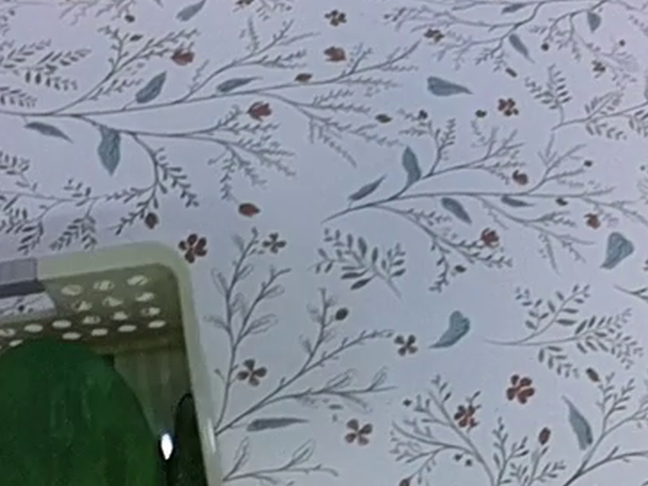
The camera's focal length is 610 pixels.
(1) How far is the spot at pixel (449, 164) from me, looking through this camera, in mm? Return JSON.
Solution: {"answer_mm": 379}
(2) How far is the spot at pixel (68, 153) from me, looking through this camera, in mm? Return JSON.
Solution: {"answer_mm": 359}
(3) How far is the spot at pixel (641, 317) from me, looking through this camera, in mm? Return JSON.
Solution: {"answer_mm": 340}
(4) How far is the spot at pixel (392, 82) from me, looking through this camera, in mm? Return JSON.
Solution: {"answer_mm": 407}
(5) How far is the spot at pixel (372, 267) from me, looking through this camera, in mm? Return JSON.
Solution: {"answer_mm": 340}
